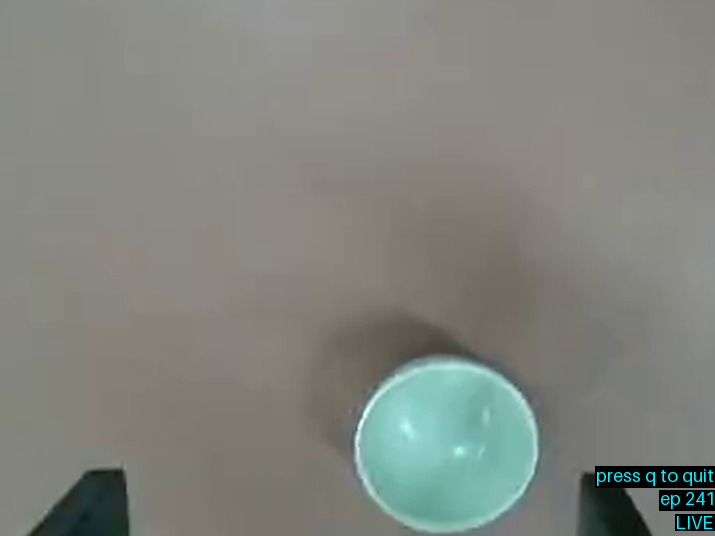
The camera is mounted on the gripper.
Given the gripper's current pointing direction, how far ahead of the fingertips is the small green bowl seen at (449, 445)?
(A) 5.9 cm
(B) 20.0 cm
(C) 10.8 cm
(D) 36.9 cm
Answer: D
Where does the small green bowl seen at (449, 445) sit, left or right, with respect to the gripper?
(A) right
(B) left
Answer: A
